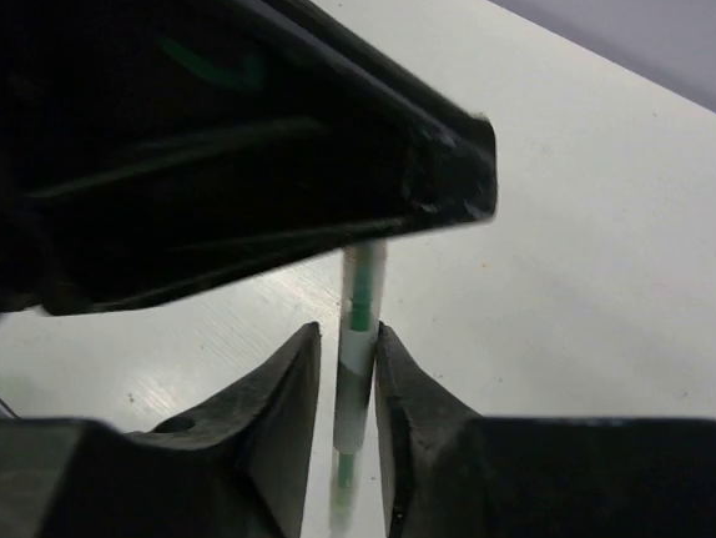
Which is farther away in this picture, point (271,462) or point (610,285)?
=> point (610,285)
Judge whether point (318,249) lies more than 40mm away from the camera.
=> Yep
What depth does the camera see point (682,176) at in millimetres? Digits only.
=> 507
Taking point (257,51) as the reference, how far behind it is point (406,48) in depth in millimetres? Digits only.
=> 512
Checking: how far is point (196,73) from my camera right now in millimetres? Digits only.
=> 77
